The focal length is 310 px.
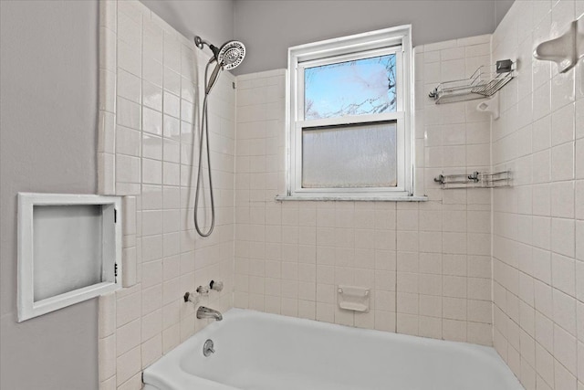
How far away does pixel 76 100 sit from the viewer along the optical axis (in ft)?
3.66

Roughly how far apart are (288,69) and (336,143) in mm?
598

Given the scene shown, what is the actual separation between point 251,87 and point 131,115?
1007 millimetres

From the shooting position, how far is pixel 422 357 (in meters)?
1.67

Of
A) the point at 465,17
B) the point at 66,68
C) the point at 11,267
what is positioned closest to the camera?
the point at 11,267

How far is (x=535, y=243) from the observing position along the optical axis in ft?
3.84

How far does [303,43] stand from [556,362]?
2033 millimetres

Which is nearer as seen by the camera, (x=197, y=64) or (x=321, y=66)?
(x=197, y=64)

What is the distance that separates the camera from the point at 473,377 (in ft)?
5.06

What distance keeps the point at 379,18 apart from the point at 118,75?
1500 millimetres

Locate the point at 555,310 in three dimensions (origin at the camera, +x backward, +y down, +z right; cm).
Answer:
(-102, 38, 87)

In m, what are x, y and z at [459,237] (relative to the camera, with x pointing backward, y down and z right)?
(-1.69, 0.23, 0.92)

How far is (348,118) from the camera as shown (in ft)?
6.58

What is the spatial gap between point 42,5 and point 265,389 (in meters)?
2.03

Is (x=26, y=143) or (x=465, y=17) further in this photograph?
(x=465, y=17)

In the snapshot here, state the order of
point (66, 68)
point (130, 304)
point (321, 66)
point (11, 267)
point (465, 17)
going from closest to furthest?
point (11, 267)
point (66, 68)
point (130, 304)
point (465, 17)
point (321, 66)

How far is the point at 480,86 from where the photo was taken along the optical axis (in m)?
1.53

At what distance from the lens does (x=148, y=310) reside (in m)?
1.40

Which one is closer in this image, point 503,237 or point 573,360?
point 573,360

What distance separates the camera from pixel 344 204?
6.26ft

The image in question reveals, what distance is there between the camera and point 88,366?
1.14 metres

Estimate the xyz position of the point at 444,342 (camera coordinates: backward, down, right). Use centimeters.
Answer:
(-167, 80, 83)

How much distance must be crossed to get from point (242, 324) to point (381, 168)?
1.33 meters
